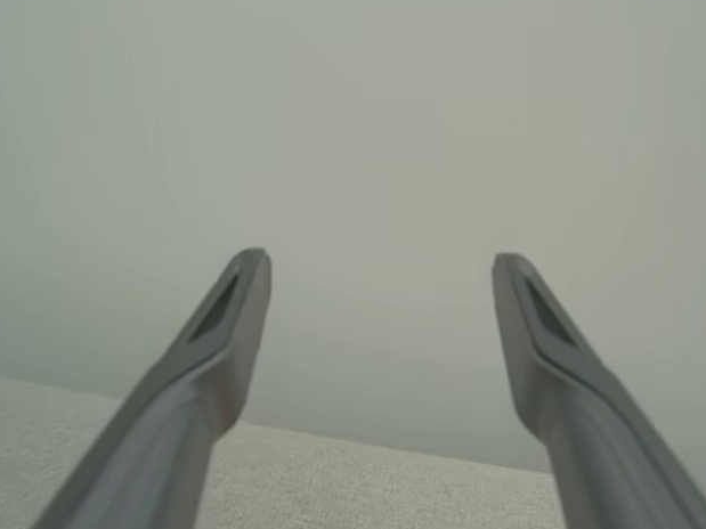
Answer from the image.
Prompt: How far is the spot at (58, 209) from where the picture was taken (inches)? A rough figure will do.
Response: 26

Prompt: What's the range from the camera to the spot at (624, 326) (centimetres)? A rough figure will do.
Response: 56

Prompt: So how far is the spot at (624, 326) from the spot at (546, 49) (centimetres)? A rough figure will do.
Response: 28

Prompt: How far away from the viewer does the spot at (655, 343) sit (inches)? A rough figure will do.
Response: 22

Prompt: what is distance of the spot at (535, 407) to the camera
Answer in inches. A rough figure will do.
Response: 3

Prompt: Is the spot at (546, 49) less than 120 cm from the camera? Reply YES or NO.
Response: YES

